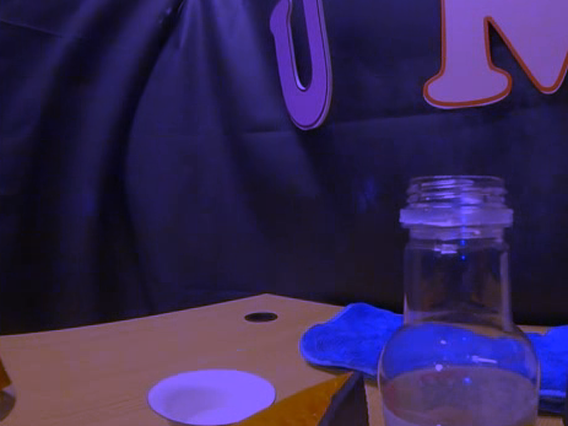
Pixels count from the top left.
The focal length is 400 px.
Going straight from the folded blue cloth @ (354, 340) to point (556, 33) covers 50 centimetres.
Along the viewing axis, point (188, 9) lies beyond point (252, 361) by 51 centimetres.
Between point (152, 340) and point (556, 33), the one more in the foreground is point (556, 33).
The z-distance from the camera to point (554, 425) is 21 centimetres.
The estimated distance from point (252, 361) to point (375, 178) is 35 centimetres.
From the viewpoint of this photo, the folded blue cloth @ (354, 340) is 41 centimetres away.
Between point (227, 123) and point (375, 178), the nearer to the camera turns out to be point (375, 178).
